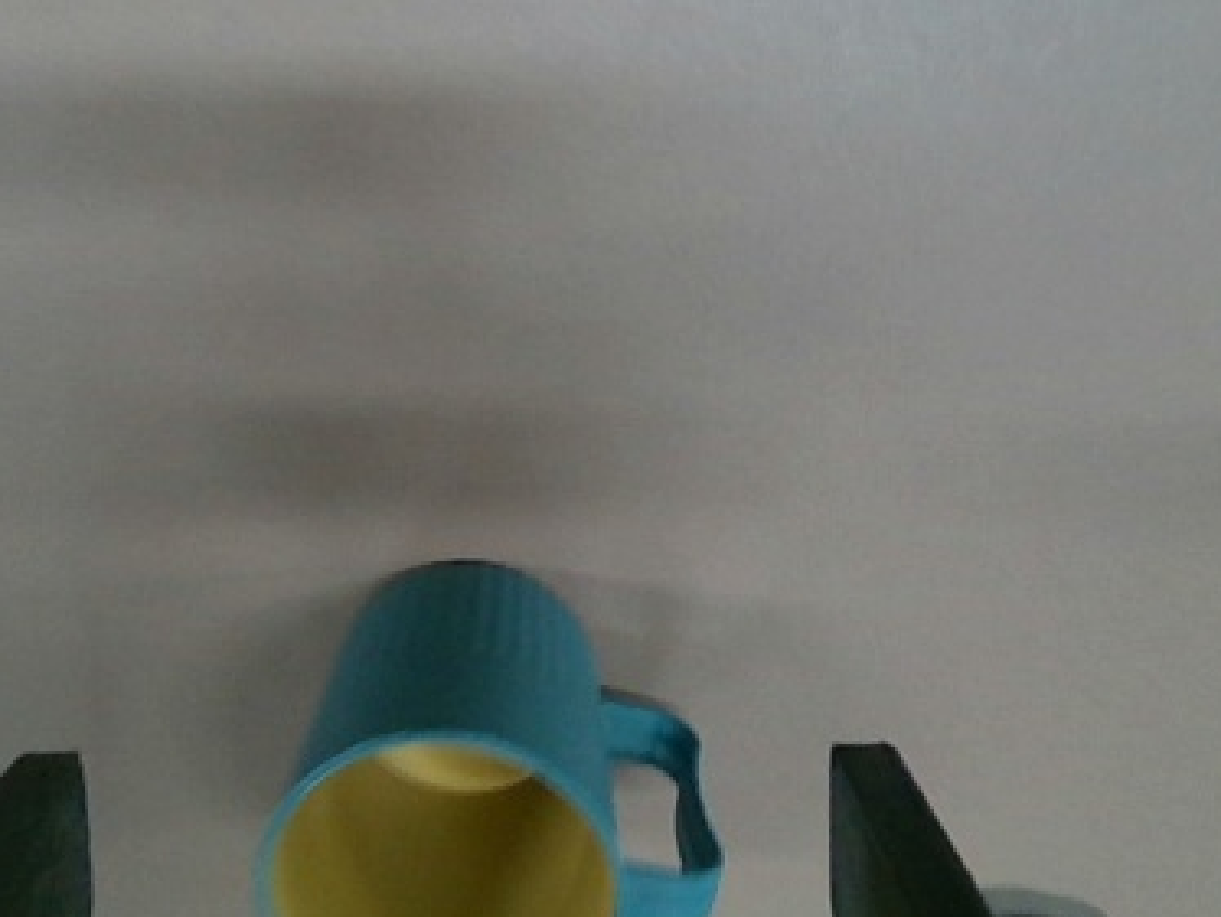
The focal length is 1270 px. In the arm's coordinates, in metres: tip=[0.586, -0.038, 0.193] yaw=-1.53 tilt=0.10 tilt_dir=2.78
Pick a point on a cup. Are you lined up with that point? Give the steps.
Cup: pixel (452, 892)
Where the gripper would land: (524, 381)
Error right in the image ≈ -0.020 m
Error up in the image ≈ -0.130 m
Image right, in the arm's axes = (cos(yaw), sin(yaw)) = (cos(-1.53), sin(-1.53)) = (0.041, -0.999)
Image up, in the arm's axes = (-sin(yaw), cos(yaw)) = (0.999, 0.041)
Move = error right · image right + error up · image up = -0.020 · (0.041, -0.999) + (-0.130) · (0.999, 0.041) = (-0.131, 0.015) m
Goal = tip + move = (0.586, -0.038) + (-0.131, 0.015) = (0.455, -0.023) m
Distance to move = √((-0.131)² + 0.015²) = 0.132 m
Lined up (within 0.02 m)? 0.132 ≥ 0.02, so no
